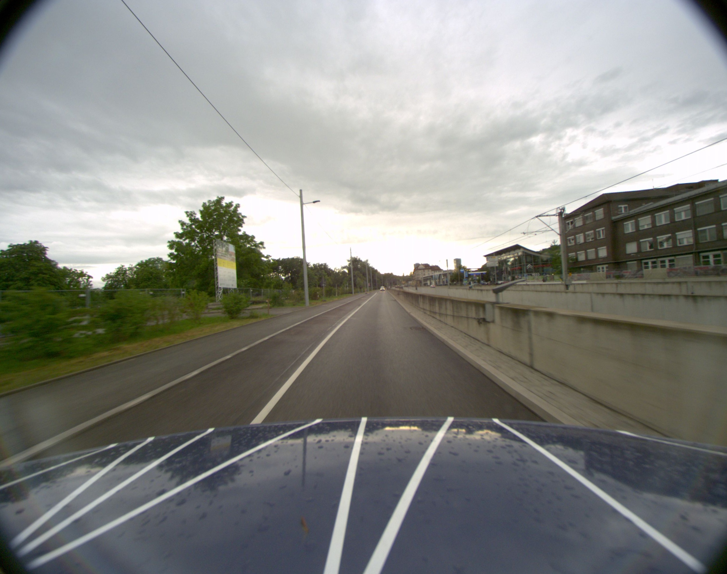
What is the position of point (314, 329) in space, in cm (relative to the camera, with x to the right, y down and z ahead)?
(-209, 165, 1065)

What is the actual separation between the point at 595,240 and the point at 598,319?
2124 inches

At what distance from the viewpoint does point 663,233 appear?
135 feet

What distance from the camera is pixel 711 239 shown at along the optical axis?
35301 millimetres

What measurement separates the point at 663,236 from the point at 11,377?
6688 centimetres

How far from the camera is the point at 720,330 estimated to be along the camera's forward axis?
28.9ft

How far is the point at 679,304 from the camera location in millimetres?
9993

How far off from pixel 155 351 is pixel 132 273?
303 feet

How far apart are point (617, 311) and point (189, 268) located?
45989mm

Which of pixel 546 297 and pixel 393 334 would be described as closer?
pixel 393 334

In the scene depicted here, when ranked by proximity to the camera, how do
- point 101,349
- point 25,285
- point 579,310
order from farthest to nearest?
point 25,285 → point 579,310 → point 101,349

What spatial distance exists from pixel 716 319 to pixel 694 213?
46.5 m

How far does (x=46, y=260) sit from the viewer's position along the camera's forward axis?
4779cm

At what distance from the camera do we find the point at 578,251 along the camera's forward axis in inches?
2272

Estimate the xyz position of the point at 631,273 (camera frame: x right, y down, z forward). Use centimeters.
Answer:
(4466, -268, 4273)

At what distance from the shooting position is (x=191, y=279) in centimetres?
3584

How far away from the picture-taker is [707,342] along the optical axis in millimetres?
9193

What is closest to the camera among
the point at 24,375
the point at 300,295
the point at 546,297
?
the point at 24,375

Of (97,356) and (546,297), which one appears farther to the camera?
(546,297)

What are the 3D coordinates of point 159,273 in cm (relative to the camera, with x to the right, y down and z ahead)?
(-5787, -463, 7180)

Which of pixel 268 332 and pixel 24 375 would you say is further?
pixel 268 332

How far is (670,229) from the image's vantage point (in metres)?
40.0

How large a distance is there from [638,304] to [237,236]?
3955 cm
